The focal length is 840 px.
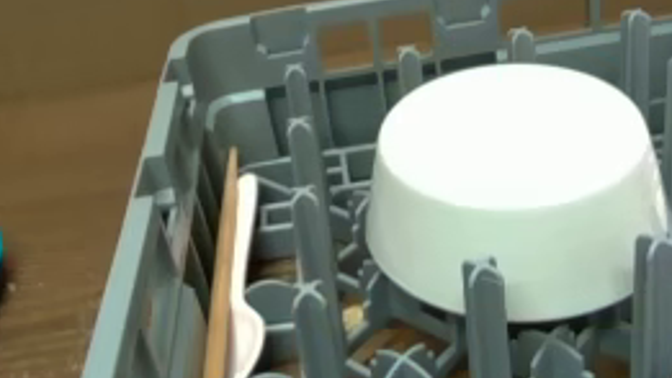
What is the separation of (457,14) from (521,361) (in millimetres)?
194

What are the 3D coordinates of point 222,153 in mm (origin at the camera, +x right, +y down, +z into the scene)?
(-61, -20, 444)

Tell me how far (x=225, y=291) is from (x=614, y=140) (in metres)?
0.161

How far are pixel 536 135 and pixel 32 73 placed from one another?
45.6cm

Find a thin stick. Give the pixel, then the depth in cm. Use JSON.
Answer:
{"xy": [212, 376], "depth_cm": 30.6}

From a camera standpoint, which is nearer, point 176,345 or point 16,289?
point 176,345

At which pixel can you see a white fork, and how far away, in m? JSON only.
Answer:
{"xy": [248, 338], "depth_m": 0.330}

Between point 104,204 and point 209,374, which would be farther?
point 104,204

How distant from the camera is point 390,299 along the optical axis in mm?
361

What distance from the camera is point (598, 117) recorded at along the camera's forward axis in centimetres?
31.1

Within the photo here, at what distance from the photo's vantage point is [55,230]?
477 mm

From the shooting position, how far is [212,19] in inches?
23.89

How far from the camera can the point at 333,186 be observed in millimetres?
446

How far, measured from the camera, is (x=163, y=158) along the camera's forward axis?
0.324 meters

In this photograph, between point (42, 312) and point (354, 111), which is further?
point (354, 111)

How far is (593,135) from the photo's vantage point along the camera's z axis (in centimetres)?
30.3

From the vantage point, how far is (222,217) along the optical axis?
39.2 cm

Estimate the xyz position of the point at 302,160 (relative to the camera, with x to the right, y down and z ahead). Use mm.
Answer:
(-17, -14, 408)

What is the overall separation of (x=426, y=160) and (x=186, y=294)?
10.2 cm
